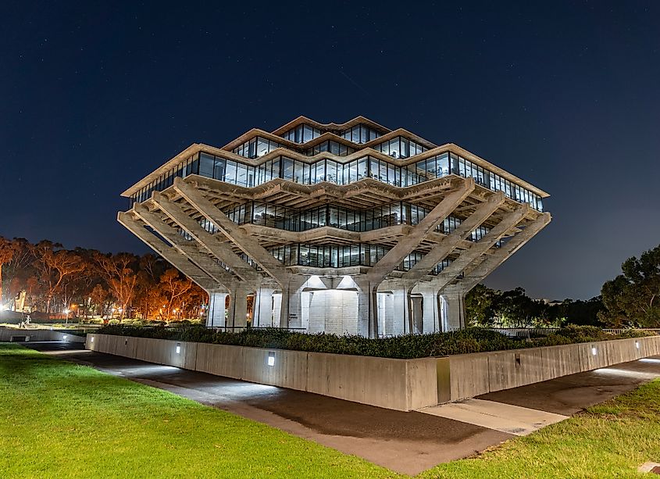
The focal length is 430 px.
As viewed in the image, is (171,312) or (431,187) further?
(171,312)

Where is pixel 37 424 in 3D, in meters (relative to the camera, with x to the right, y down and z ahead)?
(-5.45, 3.45, 7.92)

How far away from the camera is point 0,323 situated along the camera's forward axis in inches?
2267

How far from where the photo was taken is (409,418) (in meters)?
9.43

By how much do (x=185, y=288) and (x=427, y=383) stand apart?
64.7 m

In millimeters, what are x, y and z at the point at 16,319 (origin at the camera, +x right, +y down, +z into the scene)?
(-47748, 12115, 64688)

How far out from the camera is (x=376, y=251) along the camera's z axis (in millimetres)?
43281

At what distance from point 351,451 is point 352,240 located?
1348 inches

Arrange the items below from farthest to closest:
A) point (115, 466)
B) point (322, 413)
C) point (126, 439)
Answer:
point (322, 413)
point (126, 439)
point (115, 466)

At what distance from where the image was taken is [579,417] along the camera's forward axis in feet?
30.4

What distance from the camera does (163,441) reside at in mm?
7035

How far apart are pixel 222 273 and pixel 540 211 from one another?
35.9 meters

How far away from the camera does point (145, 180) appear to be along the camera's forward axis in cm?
4197

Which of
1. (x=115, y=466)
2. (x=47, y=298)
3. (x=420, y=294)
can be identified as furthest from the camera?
(x=47, y=298)

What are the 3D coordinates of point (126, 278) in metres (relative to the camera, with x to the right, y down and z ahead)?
(-30.66, 5.87, 63.97)

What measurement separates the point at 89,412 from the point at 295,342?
22.6ft

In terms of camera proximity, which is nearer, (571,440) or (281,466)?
(281,466)

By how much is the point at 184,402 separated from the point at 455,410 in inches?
259

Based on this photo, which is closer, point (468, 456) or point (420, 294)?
point (468, 456)

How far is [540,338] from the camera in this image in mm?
18156

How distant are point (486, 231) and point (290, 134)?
84.2 feet

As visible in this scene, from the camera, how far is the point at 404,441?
764 centimetres

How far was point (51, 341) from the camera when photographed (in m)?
36.7
